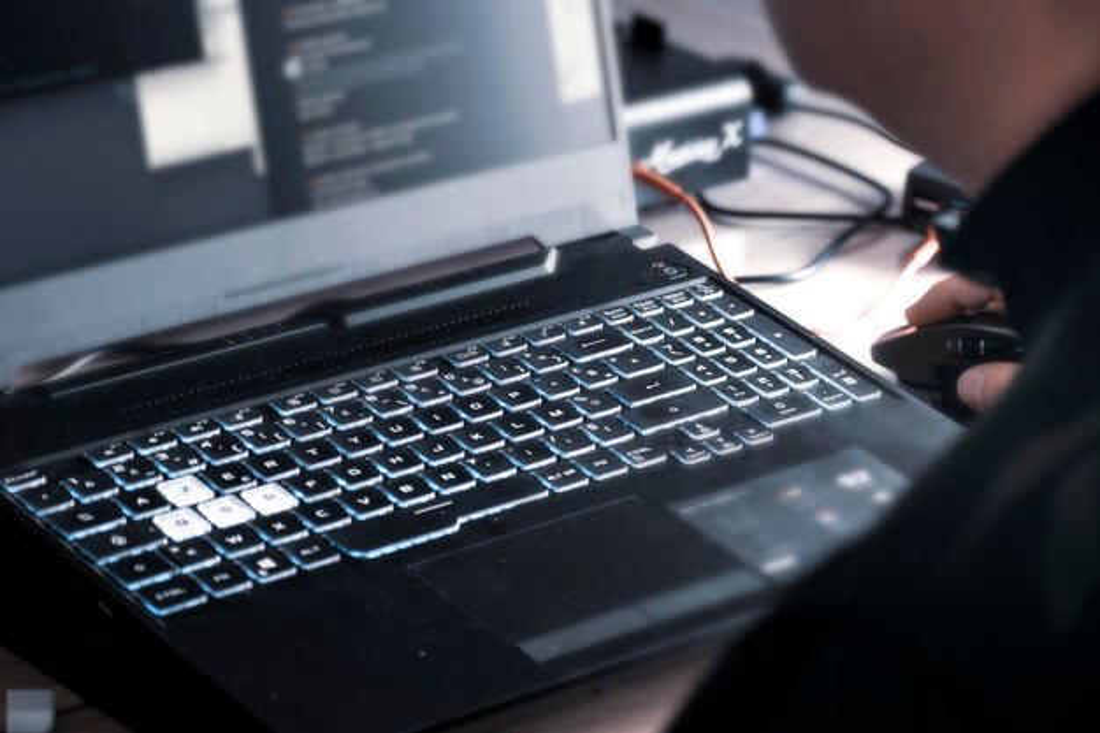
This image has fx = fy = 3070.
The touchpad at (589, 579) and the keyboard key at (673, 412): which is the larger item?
the touchpad

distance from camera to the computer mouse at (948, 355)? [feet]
4.6ft

